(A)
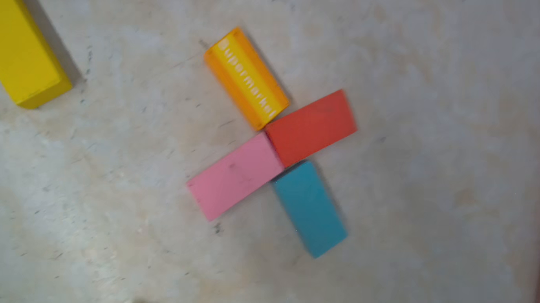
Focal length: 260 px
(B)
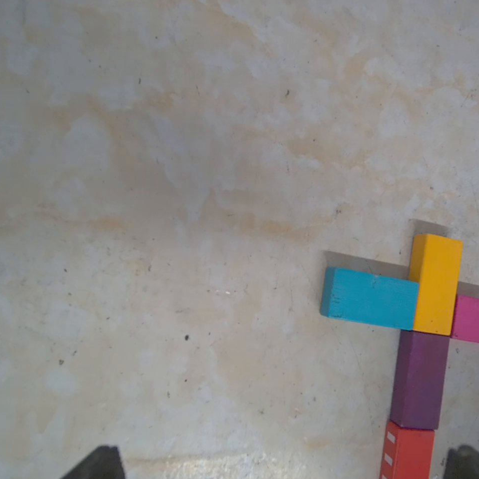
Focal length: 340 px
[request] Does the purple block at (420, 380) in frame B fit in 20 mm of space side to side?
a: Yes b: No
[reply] b
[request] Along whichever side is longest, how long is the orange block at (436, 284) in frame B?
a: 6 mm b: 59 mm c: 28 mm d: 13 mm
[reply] b
